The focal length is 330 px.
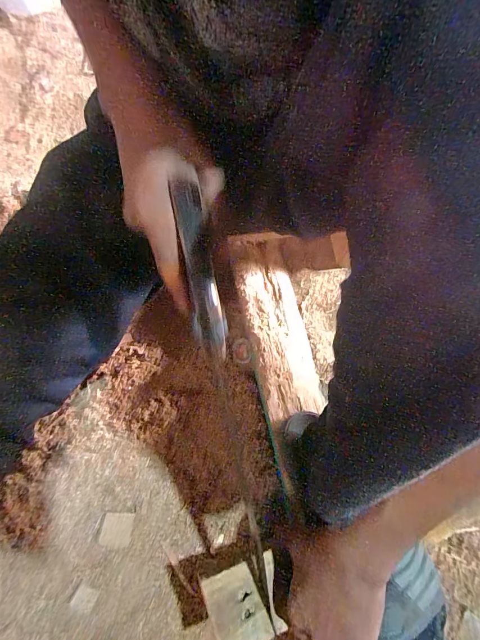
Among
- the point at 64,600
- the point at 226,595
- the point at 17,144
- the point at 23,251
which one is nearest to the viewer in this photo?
the point at 226,595

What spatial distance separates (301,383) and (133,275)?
283mm

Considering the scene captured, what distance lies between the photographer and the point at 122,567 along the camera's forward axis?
423 mm

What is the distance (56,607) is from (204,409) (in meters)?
0.291

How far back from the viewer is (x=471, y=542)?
430 millimetres

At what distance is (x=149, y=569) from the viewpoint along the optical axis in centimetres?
42.2

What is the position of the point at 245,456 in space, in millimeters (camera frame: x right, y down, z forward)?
(8, 192, 463)

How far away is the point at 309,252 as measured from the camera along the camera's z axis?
59.3 centimetres

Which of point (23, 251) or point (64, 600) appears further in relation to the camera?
point (64, 600)

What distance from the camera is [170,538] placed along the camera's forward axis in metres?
0.435

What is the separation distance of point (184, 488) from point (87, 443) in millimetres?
154

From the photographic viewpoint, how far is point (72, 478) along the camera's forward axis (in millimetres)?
462

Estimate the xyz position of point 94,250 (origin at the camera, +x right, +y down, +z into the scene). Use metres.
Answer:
(-0.184, -0.088, 0.415)

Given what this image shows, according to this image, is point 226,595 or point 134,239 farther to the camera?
point 134,239

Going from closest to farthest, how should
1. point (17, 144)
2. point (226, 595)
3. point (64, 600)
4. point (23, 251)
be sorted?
point (226, 595) < point (23, 251) < point (64, 600) < point (17, 144)

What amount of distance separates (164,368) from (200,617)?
0.316 metres

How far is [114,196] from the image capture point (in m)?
0.413

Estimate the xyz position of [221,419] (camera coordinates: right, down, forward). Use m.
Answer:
(-0.028, 0.150, 0.492)

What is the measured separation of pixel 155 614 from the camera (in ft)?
1.317

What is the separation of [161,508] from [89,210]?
1.325ft

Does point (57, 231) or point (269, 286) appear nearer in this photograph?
point (57, 231)

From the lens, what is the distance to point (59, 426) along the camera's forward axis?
0.486 meters

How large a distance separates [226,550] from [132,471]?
0.543 feet
